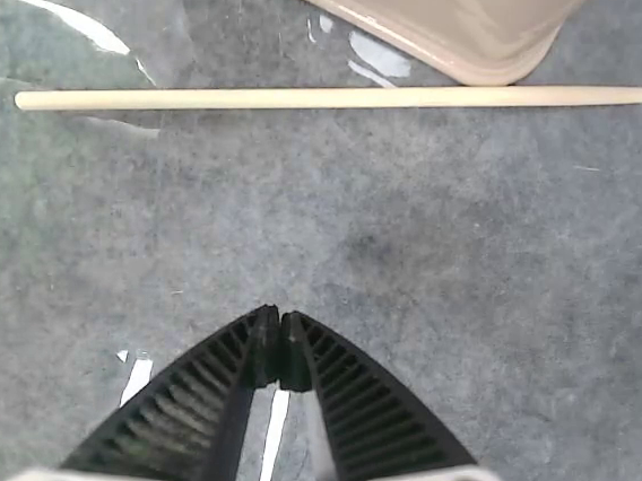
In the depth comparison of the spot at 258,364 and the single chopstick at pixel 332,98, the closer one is the spot at 258,364.
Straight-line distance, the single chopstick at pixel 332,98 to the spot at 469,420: 10.8 centimeters.
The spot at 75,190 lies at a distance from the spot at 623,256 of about 17.2 centimeters.
